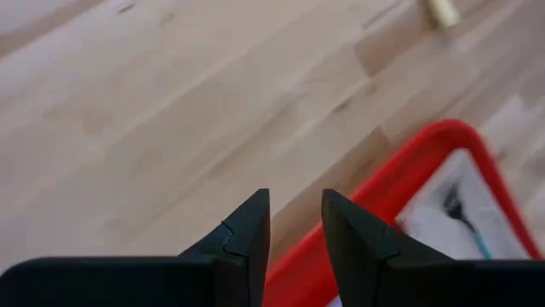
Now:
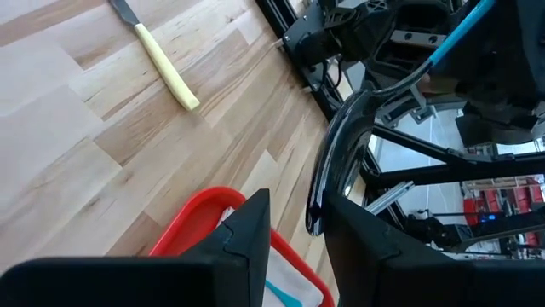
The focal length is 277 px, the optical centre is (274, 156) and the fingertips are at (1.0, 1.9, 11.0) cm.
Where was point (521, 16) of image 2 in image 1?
out of view
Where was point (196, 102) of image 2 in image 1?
[457, 17]
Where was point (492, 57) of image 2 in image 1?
out of view
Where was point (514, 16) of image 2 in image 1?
out of view
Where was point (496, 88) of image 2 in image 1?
out of view
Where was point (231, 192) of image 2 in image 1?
[467, 129]
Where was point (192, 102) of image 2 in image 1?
[453, 17]
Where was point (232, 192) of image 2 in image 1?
[469, 129]
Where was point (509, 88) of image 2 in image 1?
out of view
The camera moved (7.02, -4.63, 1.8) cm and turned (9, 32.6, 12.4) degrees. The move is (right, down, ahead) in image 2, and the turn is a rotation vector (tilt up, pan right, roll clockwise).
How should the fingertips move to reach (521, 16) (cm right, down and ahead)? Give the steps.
In image 1: out of view, so can't triangulate
Depth by eye ≈ 13.4 cm
Right of the camera ≈ 12.1 cm
Down from the camera ≈ -6.8 cm
From the fingertips = (right, down, depth) − fingertips = (12.1, -6.8, 13.4) − (1.0, 1.9, 11.0) = (11.1, -8.7, 2.4) cm
Between the fingers? no
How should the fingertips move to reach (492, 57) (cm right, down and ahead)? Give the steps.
In image 1: out of view, so can't triangulate
Depth by eye ≈ 15.7 cm
Right of the camera ≈ 12.6 cm
Down from the camera ≈ -5.7 cm
From the fingertips = (right, down, depth) − fingertips = (12.6, -5.7, 15.7) − (1.0, 1.9, 11.0) = (11.6, -7.6, 4.7) cm
Between the fingers? no
